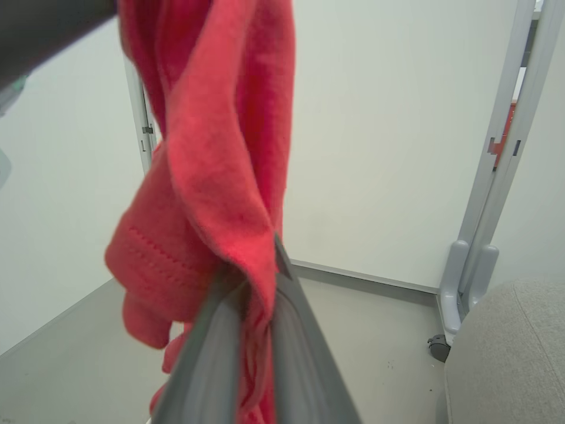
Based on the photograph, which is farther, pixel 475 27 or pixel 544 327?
pixel 475 27

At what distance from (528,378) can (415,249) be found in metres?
0.518

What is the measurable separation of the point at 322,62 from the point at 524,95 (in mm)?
437

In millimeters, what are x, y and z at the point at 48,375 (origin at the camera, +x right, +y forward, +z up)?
(-565, 619, -399)

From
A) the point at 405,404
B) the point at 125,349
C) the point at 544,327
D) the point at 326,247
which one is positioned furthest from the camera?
the point at 326,247

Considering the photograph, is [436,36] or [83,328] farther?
[83,328]

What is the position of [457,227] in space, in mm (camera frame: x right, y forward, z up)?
(443, 796, -40)

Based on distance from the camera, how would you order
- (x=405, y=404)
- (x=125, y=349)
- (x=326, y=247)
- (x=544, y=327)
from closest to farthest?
(x=544, y=327), (x=405, y=404), (x=125, y=349), (x=326, y=247)

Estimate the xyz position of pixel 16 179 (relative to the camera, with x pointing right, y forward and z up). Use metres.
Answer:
(-0.572, 0.544, 0.071)

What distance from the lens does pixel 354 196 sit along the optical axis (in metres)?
0.847

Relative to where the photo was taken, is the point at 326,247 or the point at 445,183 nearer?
the point at 445,183

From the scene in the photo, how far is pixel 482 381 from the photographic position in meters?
0.411

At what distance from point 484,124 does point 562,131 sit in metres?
0.145

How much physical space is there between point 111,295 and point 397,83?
1.032 metres

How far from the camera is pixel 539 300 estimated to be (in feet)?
1.409

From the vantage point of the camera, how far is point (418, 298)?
36.74 inches

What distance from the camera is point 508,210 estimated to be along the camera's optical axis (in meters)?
0.744

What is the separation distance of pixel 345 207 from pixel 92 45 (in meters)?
0.800

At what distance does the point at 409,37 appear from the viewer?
680 mm

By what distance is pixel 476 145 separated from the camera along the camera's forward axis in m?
0.720

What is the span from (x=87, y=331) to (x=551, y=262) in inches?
47.62

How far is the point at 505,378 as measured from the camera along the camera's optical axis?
1.210 feet

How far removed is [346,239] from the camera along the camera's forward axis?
89.9cm
